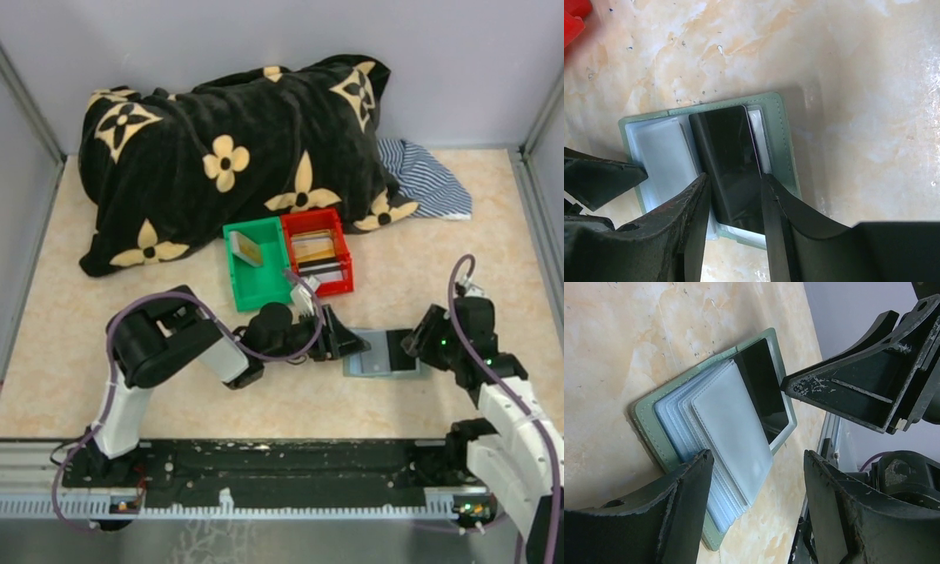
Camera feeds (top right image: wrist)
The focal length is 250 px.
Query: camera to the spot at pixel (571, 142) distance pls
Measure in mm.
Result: Close to 262 millimeters.
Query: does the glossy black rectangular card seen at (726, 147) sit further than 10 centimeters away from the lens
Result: yes
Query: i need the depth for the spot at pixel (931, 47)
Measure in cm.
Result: About 12.3 centimeters.
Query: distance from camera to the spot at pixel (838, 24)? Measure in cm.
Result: Around 13.6 centimeters.
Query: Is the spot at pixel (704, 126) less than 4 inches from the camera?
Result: no
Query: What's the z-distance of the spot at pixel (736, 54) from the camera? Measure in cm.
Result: Maybe 16.3 centimeters.
